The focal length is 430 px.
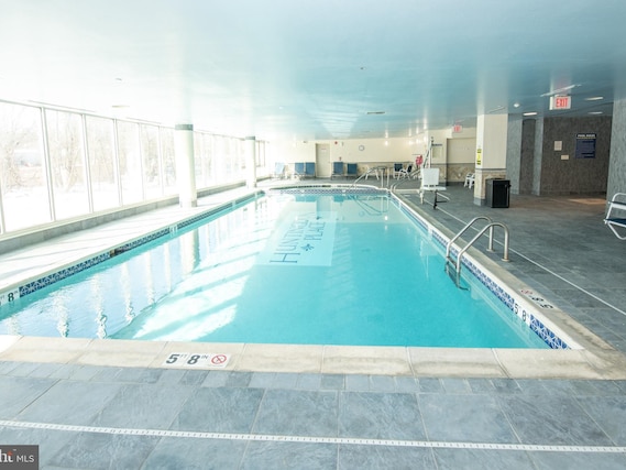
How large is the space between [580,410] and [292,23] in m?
2.98

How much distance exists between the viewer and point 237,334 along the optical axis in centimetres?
395

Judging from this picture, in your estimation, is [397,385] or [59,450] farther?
[397,385]

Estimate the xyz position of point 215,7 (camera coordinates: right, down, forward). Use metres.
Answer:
(-0.63, -1.47, 2.78)

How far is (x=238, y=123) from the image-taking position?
1148 cm

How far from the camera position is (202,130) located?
13.8 meters

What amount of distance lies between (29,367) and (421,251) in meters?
5.44

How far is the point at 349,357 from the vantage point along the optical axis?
271 cm

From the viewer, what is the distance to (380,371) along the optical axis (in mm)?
2532

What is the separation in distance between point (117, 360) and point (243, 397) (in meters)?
0.98

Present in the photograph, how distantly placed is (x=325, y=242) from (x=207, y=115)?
390 cm

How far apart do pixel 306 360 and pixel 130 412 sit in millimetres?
1014

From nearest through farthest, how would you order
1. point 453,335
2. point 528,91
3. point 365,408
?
point 365,408
point 453,335
point 528,91

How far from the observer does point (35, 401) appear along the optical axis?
7.52ft

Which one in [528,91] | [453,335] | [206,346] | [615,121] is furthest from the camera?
[615,121]

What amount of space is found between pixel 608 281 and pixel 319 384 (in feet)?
10.7

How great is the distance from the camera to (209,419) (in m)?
2.09

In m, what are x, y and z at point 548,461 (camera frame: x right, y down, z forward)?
(0.97, 0.94, 1.78)

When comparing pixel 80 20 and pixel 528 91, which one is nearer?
pixel 80 20

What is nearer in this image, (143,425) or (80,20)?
(143,425)

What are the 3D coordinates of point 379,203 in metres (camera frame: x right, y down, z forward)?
(1.98, -0.96, 12.92)

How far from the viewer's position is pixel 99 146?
9.64 metres

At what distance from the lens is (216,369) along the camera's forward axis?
2.58m
